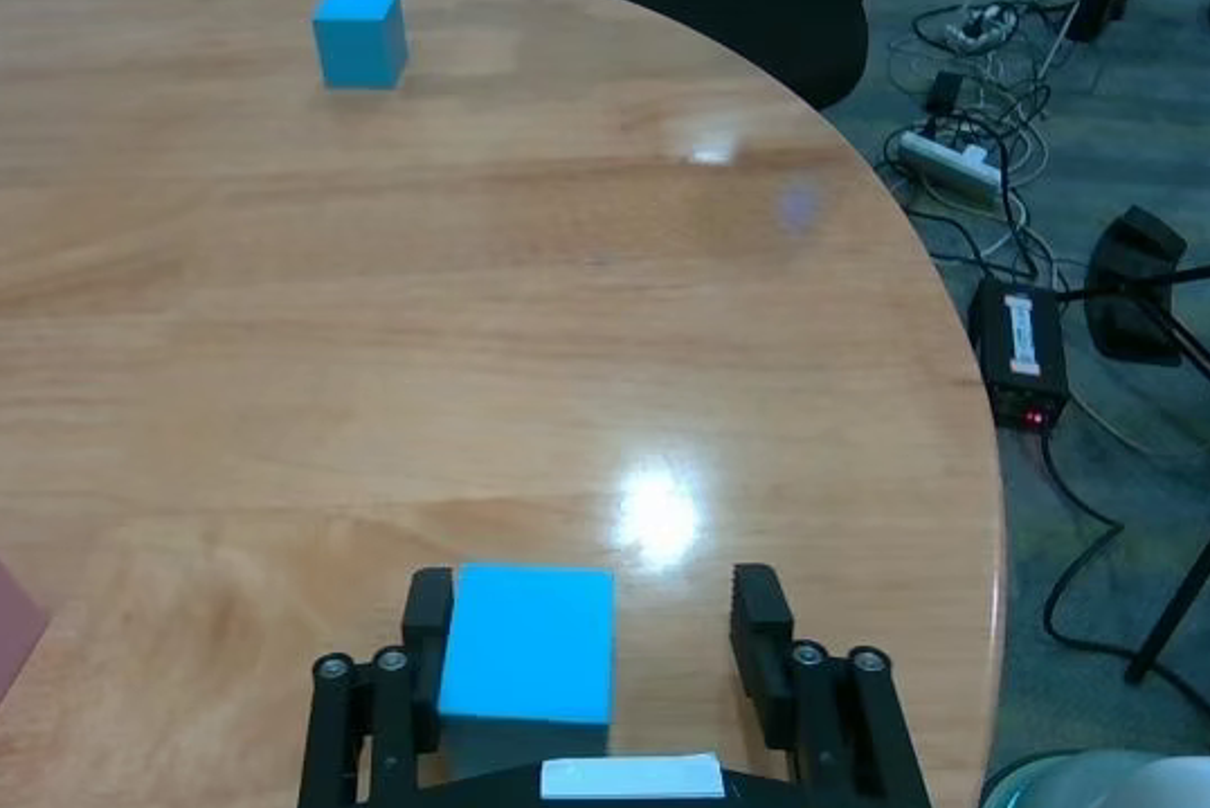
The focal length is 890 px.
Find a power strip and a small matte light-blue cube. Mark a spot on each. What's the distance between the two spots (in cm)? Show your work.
Power strip: at (941, 165), depth ≈ 155.6 cm
Small matte light-blue cube: at (360, 41), depth ≈ 35.5 cm
Difference in the image plane ≈ 81.3 cm
Depth difference = 155.6 − 35.5 = 120.1 cm
Straight-line distance = √(difference in the image plane² + depth difference²) = √(81.3² + 120.1²) = 145.0 cm
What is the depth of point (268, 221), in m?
0.306
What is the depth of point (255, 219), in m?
0.306
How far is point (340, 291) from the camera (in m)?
0.278
